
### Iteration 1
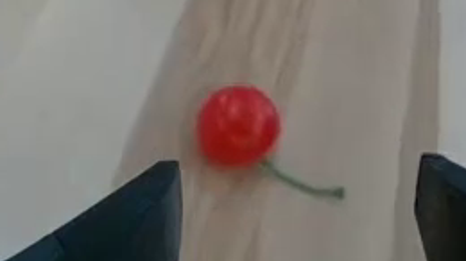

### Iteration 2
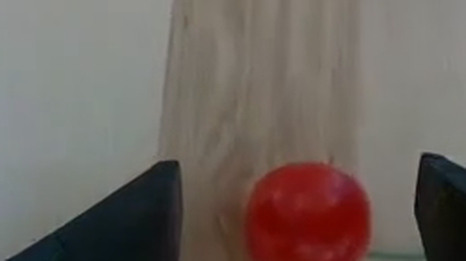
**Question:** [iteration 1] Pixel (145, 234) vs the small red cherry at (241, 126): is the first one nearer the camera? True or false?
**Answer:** true

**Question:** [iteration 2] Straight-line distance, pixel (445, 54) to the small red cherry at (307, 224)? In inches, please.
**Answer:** 2.6 inches

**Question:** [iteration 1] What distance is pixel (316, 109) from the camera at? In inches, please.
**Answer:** 8.1 inches

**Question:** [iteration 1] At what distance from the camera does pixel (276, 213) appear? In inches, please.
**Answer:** 7.3 inches

